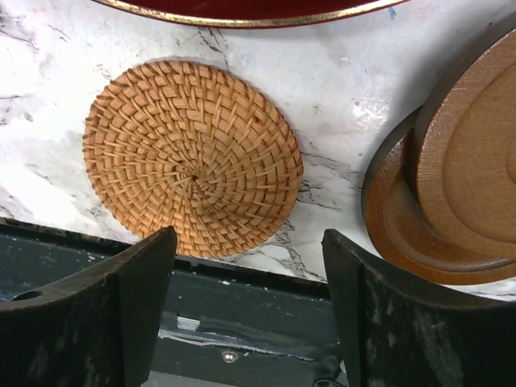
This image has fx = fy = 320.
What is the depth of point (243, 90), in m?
0.132
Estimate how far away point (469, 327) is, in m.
0.048
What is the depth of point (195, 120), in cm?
14.2
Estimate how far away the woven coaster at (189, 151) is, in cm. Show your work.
Real size ≈ 10.4 cm
Edge pixels: (90, 113), (293, 203)
Size in pixels = √((293 - 90)² + (203 - 113)²) = 222 px
Distance = focal length · real size / size in pixels = 320 · 10.4 / 222 = 15.0 cm
